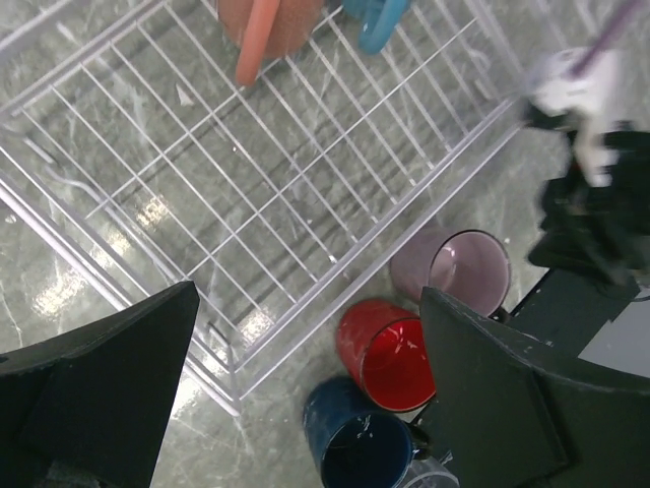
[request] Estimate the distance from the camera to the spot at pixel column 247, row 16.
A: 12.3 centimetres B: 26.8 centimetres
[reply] B
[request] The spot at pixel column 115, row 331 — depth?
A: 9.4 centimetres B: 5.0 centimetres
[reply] A
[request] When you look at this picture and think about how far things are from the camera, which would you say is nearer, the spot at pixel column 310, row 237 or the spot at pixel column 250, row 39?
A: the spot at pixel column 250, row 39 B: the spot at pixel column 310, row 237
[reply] A
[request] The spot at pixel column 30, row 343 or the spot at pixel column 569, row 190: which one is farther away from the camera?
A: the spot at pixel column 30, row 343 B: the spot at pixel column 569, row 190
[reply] A
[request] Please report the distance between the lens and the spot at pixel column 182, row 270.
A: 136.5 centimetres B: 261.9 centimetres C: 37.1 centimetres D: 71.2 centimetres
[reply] C
